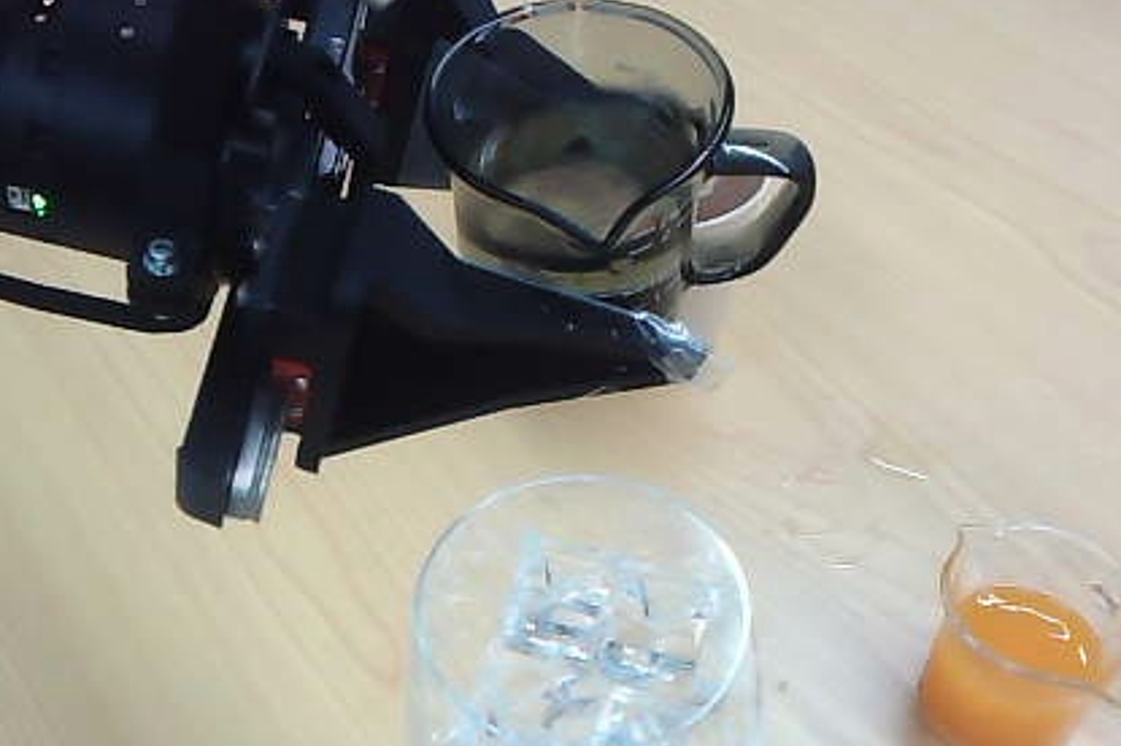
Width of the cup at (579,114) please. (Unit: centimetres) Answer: around 5.7 centimetres
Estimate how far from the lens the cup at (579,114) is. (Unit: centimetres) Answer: around 25.2 centimetres
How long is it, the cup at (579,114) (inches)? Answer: around 3.2 inches
